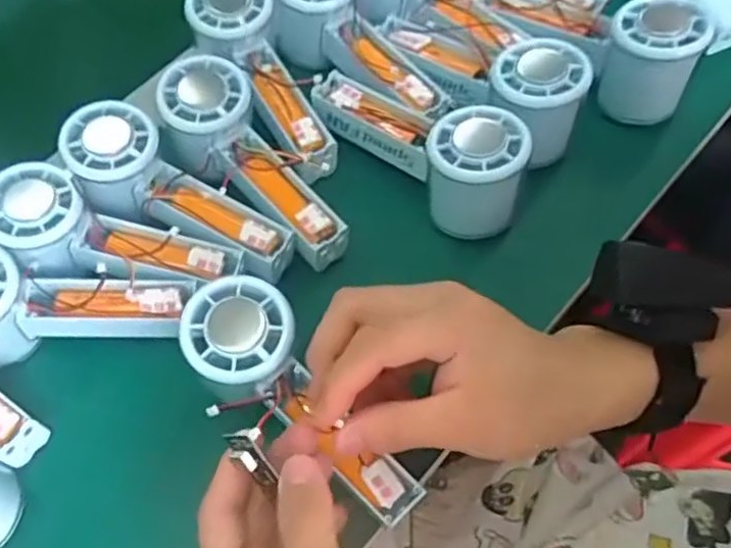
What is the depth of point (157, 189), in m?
0.370
